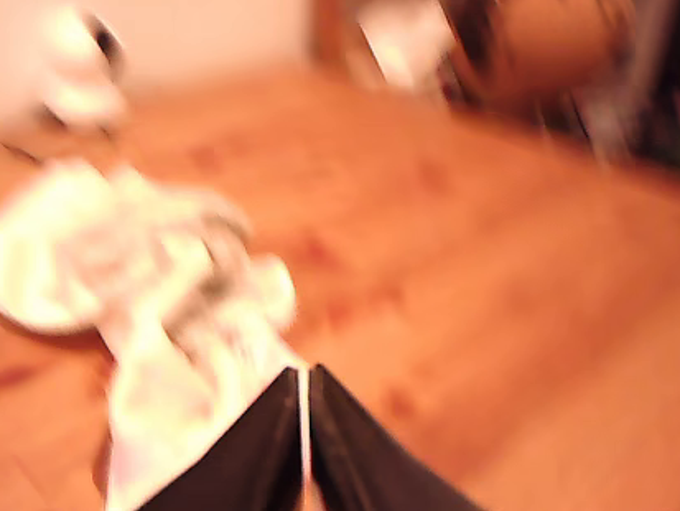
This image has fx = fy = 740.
the towel at (135, 276) camera depth: 46.9 cm
point (440, 84) distance to camera: 109.2 cm
point (10, 73) camera depth: 79.3 cm
proximity winner point (129, 12) vs point (66, 363): point (66, 363)
Distance (point (440, 84), the towel at (135, 276)): 73.1 cm
